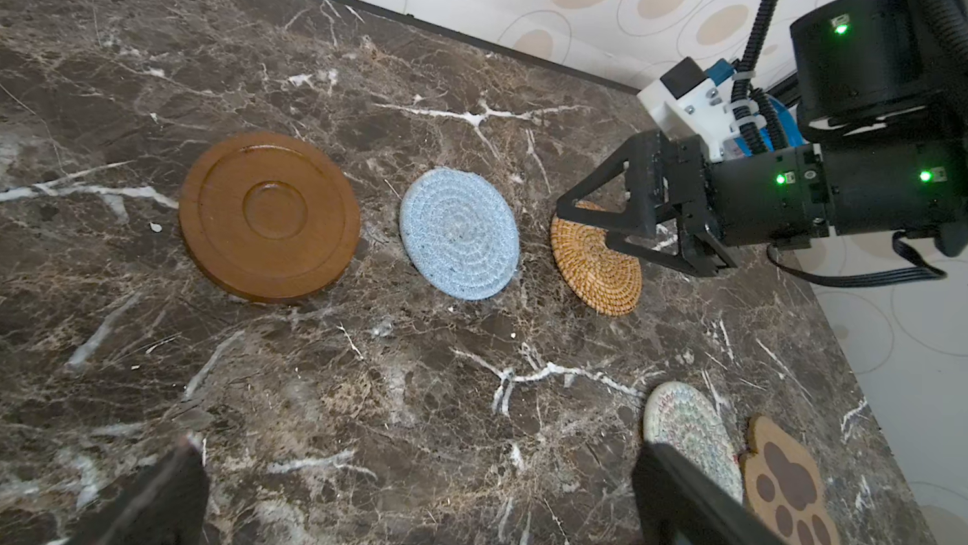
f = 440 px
the brown wooden saucer-shaped coaster at <268, 200> sideways distance from gripper (millimetres) ... left by 97
fingertip-to-blue-grey crochet coaster at <457, 222> lateral offset (millimetres) ... right by 30
gripper approach offset of the blue-grey crochet coaster at <457, 222> (millimetres) ... 242
the brown wooden saucer-shaped coaster at <268, 200> camera depth (millimetres) ... 279
